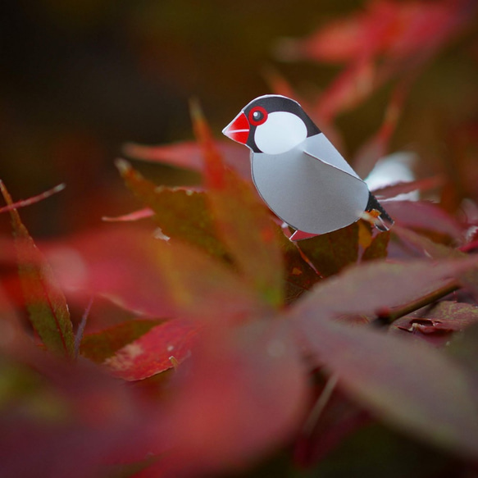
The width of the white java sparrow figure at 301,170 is 2.1 cm.
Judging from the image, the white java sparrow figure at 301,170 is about 4.3 cm long.
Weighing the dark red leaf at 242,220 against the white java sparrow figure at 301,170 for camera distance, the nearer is the dark red leaf.
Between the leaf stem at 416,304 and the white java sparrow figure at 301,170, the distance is 4.1 cm.
